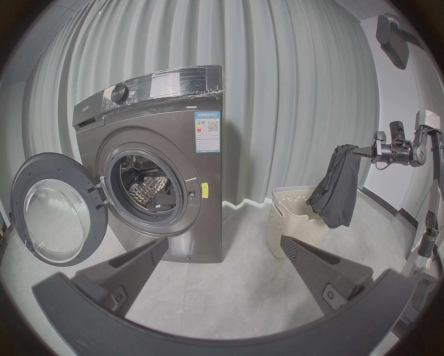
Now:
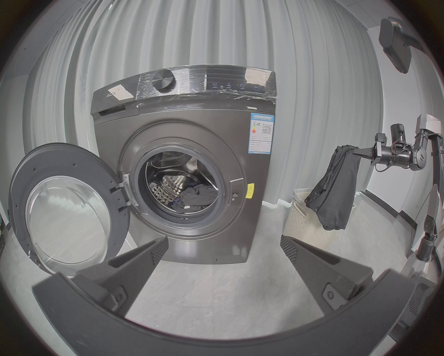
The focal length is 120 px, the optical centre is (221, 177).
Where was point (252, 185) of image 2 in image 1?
[205, 184]
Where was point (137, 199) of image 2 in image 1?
[112, 198]
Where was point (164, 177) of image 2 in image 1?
[145, 178]
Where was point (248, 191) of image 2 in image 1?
[203, 190]
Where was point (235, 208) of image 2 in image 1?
[195, 208]
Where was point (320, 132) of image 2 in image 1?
[307, 128]
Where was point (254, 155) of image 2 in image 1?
[203, 154]
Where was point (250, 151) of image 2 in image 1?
[198, 151]
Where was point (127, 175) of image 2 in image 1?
[102, 177]
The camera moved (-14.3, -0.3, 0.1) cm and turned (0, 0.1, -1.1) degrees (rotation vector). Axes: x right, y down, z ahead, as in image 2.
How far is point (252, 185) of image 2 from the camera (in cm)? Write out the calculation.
Same point in image 1: (205, 184)
Lens distortion: small
Corrected for the turn = (205, 184) rotated by (0, -0.1, 1.1) degrees = (205, 184)
Disparity in x = 205 - 252 = -47 px
Pixels from centre = 205 - 221 = -16 px
Depth = (focal length * move right - pixels from centre * move ahead) / disparity = (120 * (-14.3) - (-16) * 0.1) / (-47) = (-1716 - (-1.6)) / (-47) = -1714.4 / (-47) = 36.5 cm
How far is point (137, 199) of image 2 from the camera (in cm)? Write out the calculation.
Same point in image 1: (112, 198)
Lens distortion: too large to triangulate
Depth by eye ~ 38.6 cm
